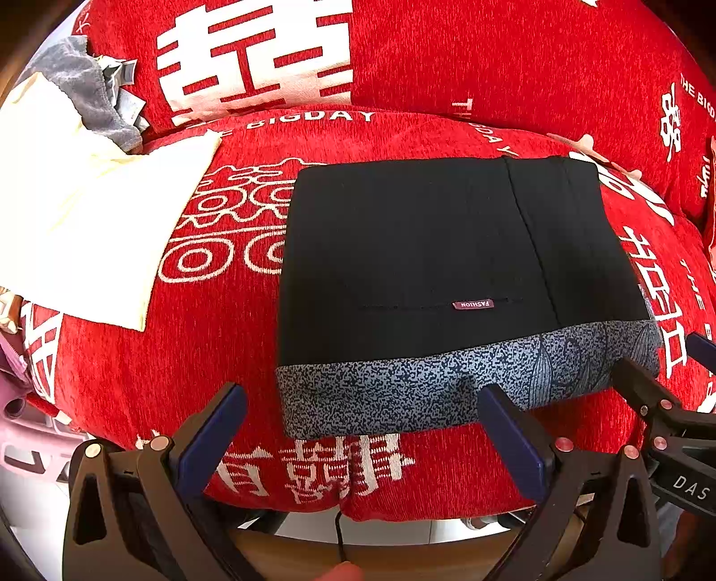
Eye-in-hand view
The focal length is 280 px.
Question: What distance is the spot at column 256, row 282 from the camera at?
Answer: 19.8 centimetres

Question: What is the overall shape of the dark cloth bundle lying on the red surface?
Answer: Roughly rectangular

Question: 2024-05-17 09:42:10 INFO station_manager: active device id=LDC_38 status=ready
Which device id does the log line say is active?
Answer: The id is LDC_38

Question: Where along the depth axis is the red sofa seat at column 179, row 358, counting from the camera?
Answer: 17.1 centimetres

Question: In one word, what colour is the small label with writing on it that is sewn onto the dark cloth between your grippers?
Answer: Red

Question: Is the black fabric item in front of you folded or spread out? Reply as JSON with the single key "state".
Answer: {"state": "folded"}

